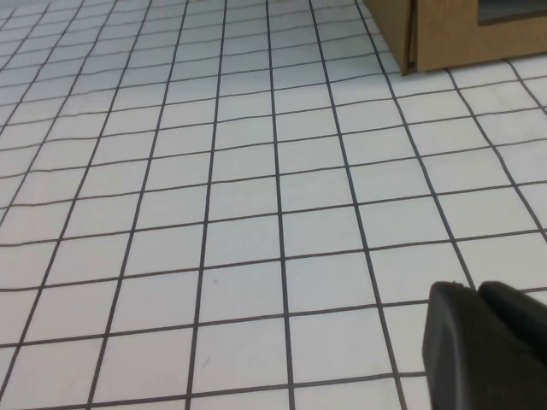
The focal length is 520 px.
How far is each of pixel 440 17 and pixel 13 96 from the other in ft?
1.258

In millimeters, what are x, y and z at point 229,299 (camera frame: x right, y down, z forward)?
(-21, 47, 279)

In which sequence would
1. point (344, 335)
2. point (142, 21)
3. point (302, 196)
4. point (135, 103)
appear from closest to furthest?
point (344, 335), point (302, 196), point (135, 103), point (142, 21)

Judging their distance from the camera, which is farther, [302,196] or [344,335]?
[302,196]

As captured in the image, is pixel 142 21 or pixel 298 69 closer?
pixel 298 69

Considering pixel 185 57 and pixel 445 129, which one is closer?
pixel 445 129

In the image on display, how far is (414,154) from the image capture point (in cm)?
35.1

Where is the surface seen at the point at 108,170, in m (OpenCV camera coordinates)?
(-0.117, -0.031, 0.383)

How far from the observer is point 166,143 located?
0.400 metres

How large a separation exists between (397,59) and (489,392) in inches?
15.89

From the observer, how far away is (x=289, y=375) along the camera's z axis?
9.50 inches

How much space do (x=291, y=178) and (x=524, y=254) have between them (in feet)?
0.483

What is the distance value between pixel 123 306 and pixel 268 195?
0.115 metres

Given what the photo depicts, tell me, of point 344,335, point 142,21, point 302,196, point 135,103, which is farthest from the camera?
point 142,21

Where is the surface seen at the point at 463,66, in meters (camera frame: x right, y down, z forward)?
(0.159, -0.119, 0.426)

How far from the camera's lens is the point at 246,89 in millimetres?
446

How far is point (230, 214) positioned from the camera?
33.0 centimetres

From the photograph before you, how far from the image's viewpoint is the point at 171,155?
0.387 meters

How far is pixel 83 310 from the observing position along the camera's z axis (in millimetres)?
287

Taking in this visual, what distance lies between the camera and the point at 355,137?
37.5 cm

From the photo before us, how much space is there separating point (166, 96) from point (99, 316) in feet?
0.764

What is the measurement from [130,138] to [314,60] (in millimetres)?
180

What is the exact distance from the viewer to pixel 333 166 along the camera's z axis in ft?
1.157
